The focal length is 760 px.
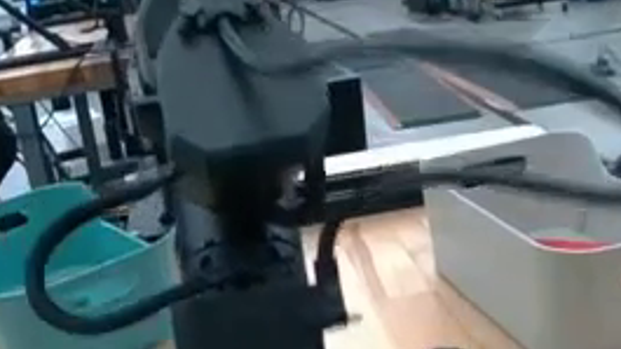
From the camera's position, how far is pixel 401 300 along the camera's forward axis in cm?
54.8

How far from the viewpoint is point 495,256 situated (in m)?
0.479

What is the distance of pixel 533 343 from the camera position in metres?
0.459

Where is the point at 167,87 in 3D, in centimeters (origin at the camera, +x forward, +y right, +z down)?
(27.1, -5.2, -3.1)

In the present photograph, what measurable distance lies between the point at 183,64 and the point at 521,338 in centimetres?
30.0

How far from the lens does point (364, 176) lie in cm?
74.8

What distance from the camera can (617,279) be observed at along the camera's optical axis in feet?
1.393

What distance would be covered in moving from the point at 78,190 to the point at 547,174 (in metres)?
0.385

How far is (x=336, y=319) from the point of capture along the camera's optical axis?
0.302 meters

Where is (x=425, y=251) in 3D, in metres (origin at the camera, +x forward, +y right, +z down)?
(0.619, 0.090, 0.063)

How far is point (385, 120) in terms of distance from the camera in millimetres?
3821

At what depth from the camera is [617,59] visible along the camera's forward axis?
14.422ft

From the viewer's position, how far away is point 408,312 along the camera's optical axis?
20.98 inches

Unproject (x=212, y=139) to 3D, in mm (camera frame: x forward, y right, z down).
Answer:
(255, -34, -11)

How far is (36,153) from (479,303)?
160.9 centimetres
